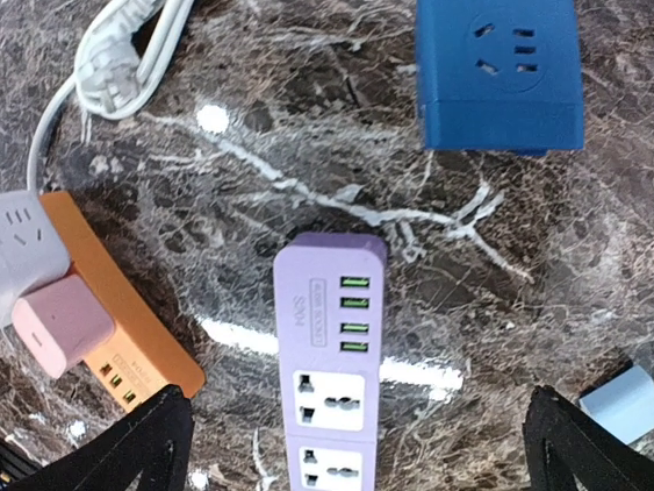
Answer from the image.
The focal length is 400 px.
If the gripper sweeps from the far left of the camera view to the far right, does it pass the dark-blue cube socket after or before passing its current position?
After
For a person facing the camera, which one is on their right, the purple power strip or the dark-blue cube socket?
The purple power strip
